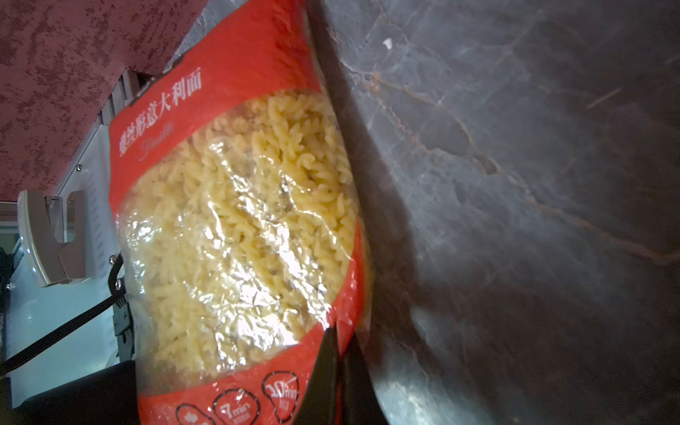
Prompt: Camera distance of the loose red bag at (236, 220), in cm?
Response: 10.3 centimeters or so.

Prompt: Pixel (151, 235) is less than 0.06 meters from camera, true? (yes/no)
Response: No

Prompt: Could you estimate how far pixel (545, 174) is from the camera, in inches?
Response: It's 3.4 inches away.

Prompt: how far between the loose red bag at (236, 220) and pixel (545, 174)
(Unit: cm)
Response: That's roughly 12.2 centimeters.

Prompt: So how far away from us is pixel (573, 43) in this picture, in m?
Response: That's 0.087 meters.

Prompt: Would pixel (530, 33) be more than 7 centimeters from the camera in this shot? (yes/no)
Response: Yes

